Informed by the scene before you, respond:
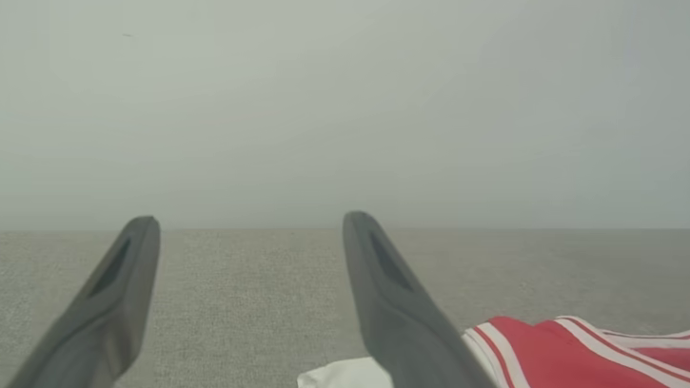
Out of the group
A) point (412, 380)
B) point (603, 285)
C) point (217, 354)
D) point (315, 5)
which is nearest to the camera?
point (412, 380)

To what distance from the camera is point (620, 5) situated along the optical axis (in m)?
0.650

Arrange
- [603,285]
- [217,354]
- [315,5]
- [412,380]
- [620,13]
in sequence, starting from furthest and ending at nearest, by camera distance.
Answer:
1. [620,13]
2. [315,5]
3. [603,285]
4. [217,354]
5. [412,380]

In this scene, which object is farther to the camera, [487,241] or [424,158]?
[424,158]

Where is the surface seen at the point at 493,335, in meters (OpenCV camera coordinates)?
(0.094, 0.091, 0.316)

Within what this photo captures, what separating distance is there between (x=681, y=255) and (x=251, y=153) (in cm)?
48.2

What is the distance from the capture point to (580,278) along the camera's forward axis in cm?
43.6

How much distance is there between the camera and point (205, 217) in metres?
0.615

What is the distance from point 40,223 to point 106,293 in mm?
604

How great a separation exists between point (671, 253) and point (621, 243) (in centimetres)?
4.8

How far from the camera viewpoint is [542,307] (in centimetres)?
38.2

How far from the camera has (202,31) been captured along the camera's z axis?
1.718 feet

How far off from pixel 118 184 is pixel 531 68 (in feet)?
1.847

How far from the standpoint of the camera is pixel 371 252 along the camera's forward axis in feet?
0.303

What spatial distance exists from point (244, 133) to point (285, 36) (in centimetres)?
12.9

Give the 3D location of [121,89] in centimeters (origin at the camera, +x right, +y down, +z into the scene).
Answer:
(-26.6, -12.5, 52.3)

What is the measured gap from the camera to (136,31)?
0.503 meters

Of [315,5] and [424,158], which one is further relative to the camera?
[424,158]

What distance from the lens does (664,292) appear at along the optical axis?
434 millimetres

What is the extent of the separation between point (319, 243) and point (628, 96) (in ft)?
1.749

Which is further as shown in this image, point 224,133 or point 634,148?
point 634,148

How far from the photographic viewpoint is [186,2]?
506mm

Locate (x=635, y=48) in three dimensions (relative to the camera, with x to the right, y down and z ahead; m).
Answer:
(0.389, -0.198, 0.682)
